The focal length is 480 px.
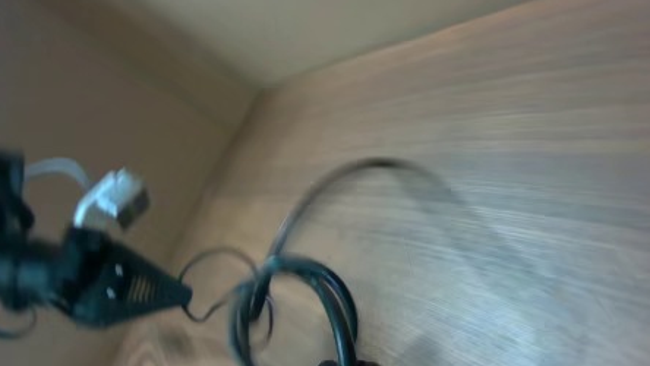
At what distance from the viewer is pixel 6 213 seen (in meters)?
0.398

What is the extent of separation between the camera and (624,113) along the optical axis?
32.5 centimetres

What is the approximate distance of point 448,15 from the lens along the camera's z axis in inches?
23.19

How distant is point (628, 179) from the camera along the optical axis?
11.72 inches

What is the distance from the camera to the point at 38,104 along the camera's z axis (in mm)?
938

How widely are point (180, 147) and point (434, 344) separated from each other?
2.694 ft

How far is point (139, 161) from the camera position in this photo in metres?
1.012

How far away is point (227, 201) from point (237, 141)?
0.648 feet

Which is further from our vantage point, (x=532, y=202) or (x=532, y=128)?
(x=532, y=128)

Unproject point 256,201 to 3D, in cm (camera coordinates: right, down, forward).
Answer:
(-11.2, 3.1, 79.9)

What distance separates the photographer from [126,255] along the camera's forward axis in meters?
0.408

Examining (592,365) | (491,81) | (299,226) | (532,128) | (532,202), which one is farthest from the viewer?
(299,226)

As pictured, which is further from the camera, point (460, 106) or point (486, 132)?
point (460, 106)

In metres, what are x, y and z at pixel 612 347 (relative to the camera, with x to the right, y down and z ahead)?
(0.163, 0.093, 0.254)

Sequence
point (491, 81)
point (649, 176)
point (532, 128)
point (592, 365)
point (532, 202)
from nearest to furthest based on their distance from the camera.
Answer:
point (592, 365) < point (649, 176) < point (532, 202) < point (532, 128) < point (491, 81)

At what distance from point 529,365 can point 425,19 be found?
46.3cm

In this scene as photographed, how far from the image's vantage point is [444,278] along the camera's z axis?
0.382 m

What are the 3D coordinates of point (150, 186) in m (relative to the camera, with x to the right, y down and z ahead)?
(-0.366, 0.009, 1.022)

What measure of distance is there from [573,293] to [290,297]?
0.343 metres

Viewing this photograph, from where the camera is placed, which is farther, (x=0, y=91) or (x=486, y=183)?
(x=0, y=91)

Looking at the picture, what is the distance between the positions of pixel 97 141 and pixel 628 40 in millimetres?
928

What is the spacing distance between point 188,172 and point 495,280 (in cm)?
83.6

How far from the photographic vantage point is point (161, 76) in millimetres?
1034
